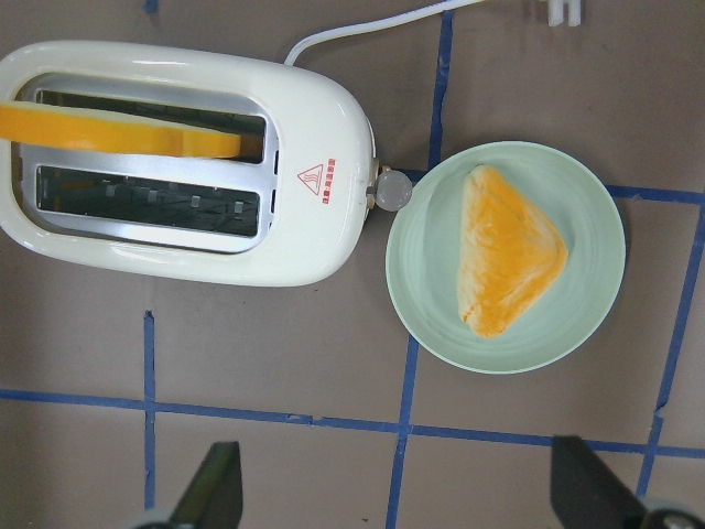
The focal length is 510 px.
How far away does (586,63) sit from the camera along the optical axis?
0.413 metres

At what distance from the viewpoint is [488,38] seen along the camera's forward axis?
0.412m

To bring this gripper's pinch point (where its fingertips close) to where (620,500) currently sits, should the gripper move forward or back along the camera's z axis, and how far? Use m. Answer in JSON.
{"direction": "back", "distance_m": 0.049}

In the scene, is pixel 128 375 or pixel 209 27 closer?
pixel 209 27

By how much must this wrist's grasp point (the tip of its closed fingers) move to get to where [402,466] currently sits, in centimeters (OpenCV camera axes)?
(3.4, 13.7, 33.4)

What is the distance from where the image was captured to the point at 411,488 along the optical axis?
49.9cm

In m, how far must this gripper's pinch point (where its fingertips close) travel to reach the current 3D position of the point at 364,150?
0.176

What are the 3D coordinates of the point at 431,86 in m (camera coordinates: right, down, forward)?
(0.063, -0.146, 0.421)

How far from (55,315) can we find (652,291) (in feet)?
1.776

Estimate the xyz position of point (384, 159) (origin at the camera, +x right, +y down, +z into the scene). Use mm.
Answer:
(26, -89, 434)

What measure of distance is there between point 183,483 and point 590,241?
0.443m

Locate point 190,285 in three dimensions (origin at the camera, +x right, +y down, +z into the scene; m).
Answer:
(-0.149, 0.019, 0.465)

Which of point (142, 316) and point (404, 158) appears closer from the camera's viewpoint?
point (404, 158)

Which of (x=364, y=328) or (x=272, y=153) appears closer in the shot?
(x=272, y=153)

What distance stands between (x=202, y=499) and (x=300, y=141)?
206mm

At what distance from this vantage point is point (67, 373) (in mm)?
487

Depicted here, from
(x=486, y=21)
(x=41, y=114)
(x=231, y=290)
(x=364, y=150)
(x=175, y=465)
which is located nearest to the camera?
(x=41, y=114)

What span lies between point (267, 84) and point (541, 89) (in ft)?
0.818

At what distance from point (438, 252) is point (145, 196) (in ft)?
0.791

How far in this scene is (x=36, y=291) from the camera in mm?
472

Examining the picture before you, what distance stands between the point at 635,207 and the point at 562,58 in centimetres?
13.9

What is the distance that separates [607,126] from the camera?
42.2 centimetres

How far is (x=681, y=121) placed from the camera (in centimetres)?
41.9

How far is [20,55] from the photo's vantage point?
276mm

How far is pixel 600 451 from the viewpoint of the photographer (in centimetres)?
48.4

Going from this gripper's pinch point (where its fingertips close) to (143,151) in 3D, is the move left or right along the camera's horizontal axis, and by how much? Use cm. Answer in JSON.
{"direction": "left", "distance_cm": 10.5}

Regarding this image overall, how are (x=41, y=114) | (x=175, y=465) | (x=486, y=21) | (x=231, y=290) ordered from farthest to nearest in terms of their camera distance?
1. (x=175, y=465)
2. (x=231, y=290)
3. (x=486, y=21)
4. (x=41, y=114)
